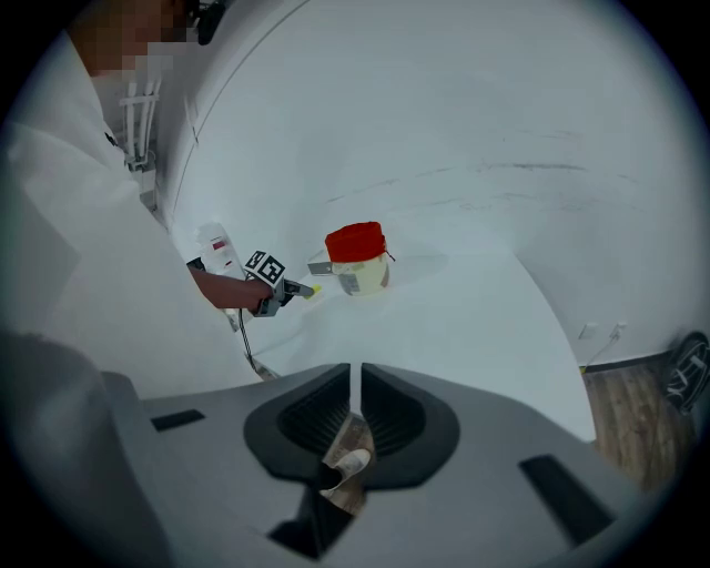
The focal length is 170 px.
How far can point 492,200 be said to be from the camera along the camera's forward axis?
17.36 inches

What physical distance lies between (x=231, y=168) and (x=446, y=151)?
125.6 cm

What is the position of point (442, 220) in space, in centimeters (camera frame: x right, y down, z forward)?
(31.8, -23.3, 56.0)

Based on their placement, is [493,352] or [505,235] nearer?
[493,352]

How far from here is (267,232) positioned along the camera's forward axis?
100.2cm

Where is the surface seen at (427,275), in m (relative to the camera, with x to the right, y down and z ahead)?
(0.232, -0.025, 0.518)

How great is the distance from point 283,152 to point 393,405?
3.224ft

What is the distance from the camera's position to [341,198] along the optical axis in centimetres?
68.0

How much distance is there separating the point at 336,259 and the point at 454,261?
411 millimetres

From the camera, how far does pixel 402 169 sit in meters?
0.52

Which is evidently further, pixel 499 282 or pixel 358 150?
pixel 358 150

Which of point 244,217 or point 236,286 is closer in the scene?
point 236,286

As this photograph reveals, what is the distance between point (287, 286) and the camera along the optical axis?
0.42 meters

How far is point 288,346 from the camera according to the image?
39.7 centimetres

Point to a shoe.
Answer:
(353, 459)

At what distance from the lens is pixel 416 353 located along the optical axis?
0.957ft

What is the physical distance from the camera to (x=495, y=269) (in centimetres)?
43.8

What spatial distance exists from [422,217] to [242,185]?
1105mm
